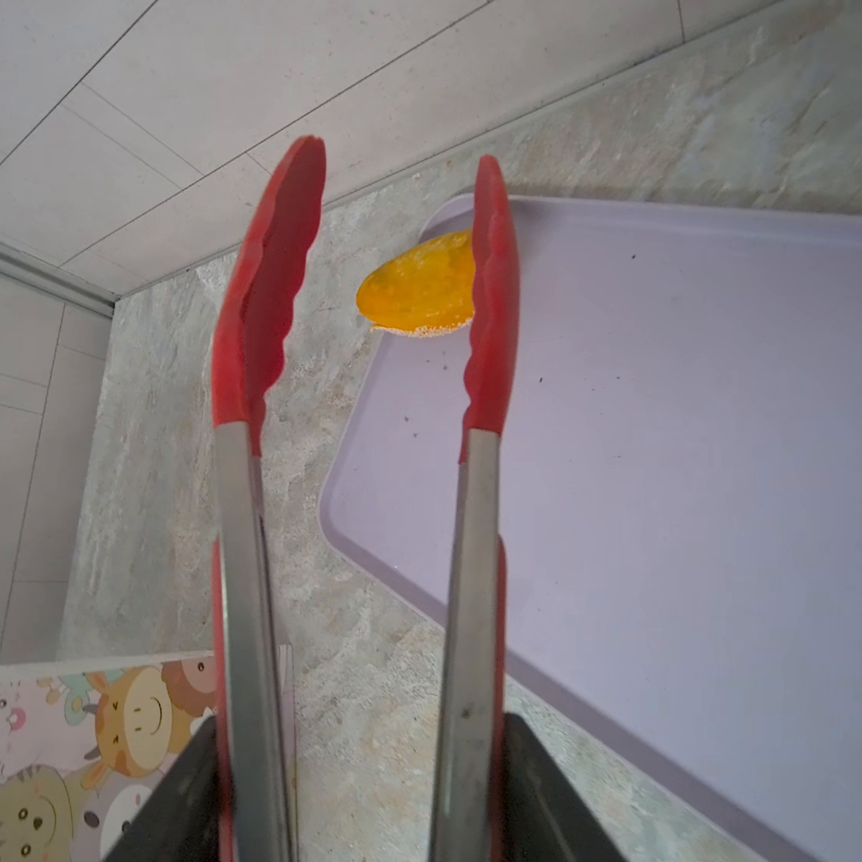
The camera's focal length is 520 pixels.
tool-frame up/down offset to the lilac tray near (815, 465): down by 3 cm
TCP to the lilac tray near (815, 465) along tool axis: 15 cm
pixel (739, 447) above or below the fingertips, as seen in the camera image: above
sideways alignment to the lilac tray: right by 22 cm
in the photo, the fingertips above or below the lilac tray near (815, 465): below
